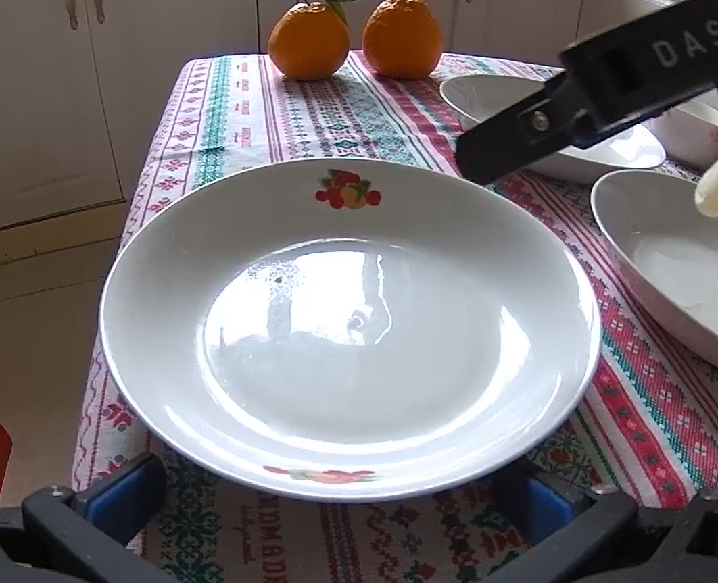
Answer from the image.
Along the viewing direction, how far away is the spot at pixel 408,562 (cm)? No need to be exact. ~13 centimetres
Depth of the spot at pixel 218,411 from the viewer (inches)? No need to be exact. ~6 inches
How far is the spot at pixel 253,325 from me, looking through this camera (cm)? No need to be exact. ~19 centimetres
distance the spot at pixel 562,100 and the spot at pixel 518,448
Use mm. ~90 millimetres
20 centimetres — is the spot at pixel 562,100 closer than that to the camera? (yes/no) yes
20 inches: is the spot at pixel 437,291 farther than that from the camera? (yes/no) no
